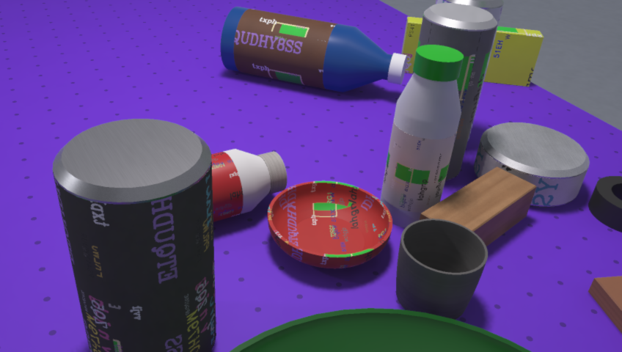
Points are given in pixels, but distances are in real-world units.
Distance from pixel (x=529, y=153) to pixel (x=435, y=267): 14.2 cm
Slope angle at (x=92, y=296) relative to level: 90 degrees
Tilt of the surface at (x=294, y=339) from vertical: 51 degrees
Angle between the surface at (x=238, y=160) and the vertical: 75 degrees
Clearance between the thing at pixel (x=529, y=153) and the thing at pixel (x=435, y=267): 10.9 cm
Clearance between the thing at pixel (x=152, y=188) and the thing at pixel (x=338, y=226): 6.0 cm
